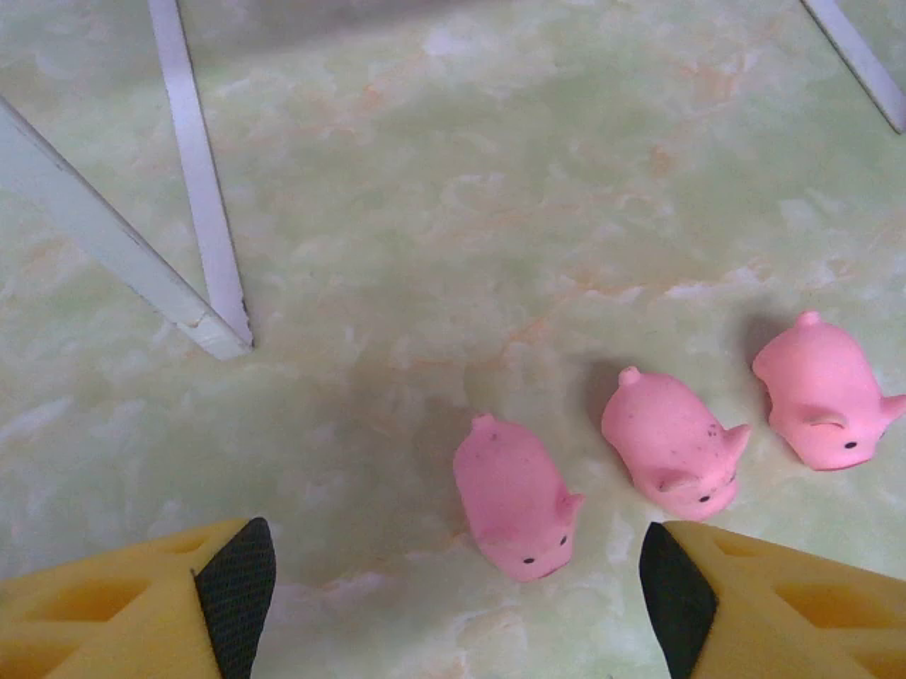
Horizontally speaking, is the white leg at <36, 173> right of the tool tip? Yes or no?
no
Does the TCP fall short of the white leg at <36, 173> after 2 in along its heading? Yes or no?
no
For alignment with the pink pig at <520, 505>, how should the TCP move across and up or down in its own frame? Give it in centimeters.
Go 1.7 cm to the right and 4.3 cm down.
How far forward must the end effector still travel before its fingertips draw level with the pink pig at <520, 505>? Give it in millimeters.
I'd say 44 mm.
